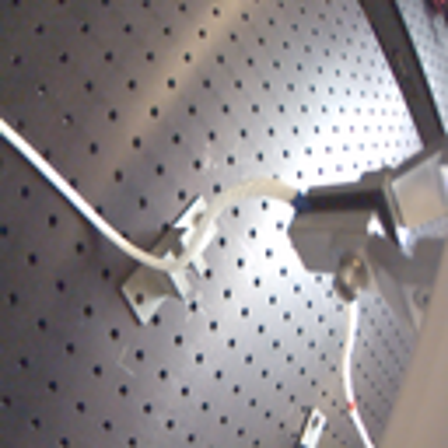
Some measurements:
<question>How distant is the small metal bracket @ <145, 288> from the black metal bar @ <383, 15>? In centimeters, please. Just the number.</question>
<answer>49.0</answer>
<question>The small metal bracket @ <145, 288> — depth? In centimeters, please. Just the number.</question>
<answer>27.4</answer>
